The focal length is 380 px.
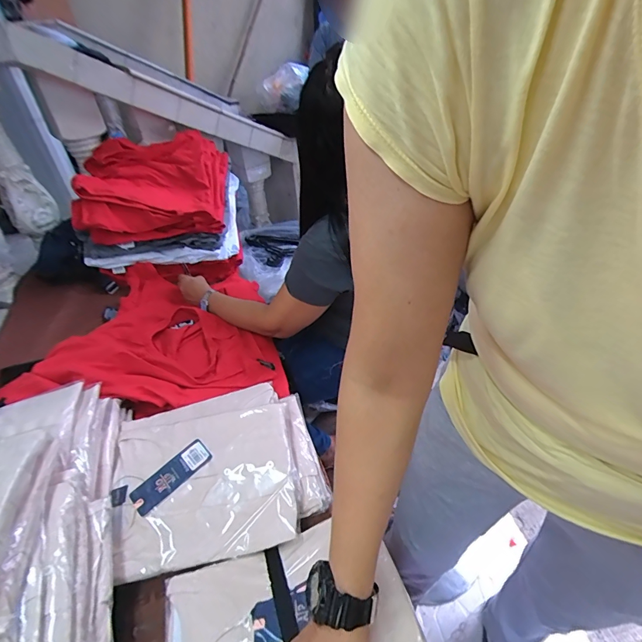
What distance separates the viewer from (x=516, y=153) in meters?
0.19

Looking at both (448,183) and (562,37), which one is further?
(448,183)

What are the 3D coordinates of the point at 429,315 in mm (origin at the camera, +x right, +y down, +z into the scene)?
(82, -4, 284)

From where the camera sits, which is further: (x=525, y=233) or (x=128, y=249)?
(x=128, y=249)

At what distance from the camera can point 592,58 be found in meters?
0.15

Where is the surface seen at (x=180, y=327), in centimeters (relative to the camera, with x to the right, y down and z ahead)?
(-34.3, 1.6, 91.9)

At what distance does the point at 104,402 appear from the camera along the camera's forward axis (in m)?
0.64

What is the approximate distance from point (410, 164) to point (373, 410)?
208 mm

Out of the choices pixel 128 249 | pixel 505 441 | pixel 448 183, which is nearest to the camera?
pixel 448 183

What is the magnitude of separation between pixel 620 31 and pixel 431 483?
54.8cm

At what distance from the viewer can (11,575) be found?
374 mm

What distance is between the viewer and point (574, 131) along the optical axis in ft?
0.56

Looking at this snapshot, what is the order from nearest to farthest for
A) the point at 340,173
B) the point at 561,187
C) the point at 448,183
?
the point at 561,187 → the point at 448,183 → the point at 340,173

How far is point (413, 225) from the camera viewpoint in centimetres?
23.4

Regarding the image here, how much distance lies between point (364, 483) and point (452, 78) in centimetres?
31.2

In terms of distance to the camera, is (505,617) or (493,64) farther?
(505,617)

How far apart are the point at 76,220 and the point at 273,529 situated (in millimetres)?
886

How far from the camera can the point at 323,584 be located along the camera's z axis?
0.36m

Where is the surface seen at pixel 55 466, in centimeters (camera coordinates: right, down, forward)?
(-33.8, 18.5, 47.9)

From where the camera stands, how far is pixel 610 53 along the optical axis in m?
0.15

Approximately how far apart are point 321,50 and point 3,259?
1486 millimetres

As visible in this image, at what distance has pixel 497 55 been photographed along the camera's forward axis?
0.551ft

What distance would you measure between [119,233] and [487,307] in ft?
3.32
